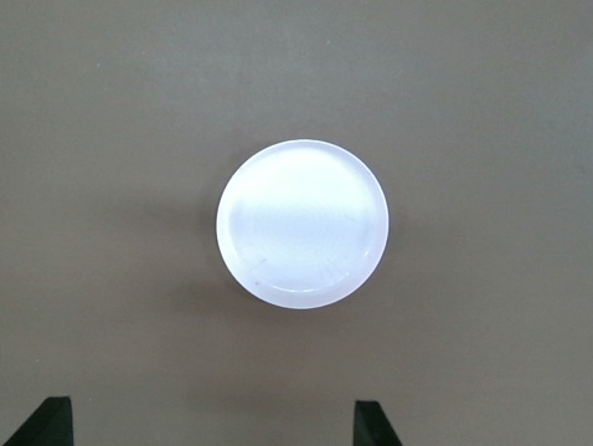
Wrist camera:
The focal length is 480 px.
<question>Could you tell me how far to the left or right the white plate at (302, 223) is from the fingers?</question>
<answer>7.1cm to the right</answer>
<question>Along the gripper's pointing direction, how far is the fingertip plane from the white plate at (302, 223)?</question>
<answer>37.0cm</answer>
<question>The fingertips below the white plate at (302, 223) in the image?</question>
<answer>yes</answer>
